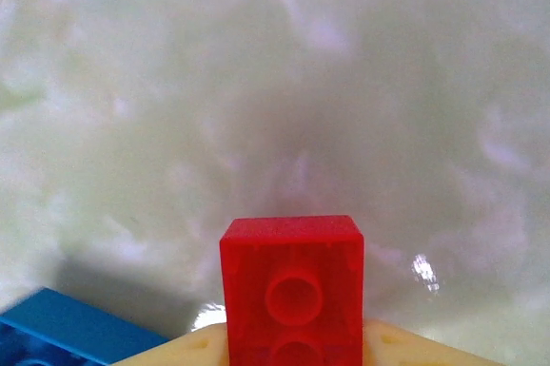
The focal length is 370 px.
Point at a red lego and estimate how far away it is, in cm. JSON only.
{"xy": [292, 270], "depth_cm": 7.5}
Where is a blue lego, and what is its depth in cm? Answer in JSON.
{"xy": [51, 337], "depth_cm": 9.9}
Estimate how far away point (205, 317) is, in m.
0.120
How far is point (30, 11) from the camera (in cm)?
10.6
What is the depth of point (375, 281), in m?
0.116
